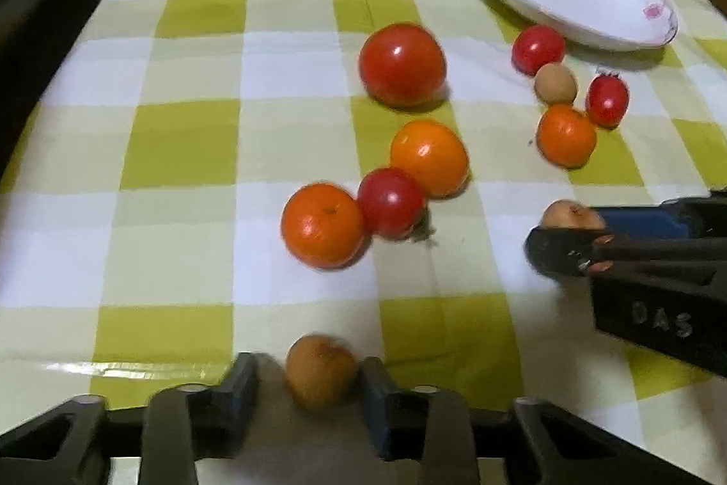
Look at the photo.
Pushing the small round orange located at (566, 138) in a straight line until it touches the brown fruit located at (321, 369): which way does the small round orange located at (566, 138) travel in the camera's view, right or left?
Left
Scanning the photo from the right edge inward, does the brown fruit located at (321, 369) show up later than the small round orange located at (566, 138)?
Yes
